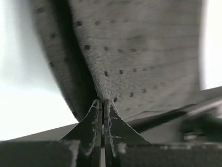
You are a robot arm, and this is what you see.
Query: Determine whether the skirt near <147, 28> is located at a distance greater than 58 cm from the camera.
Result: no
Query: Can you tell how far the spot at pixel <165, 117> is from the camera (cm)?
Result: Roughly 37.0 cm.
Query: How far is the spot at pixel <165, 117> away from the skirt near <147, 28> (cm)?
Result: Approximately 16.8 cm.
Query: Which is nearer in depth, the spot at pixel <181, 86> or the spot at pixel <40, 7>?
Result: That would be the spot at pixel <40, 7>.
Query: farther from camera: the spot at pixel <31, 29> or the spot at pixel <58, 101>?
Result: The spot at pixel <58, 101> is more distant.
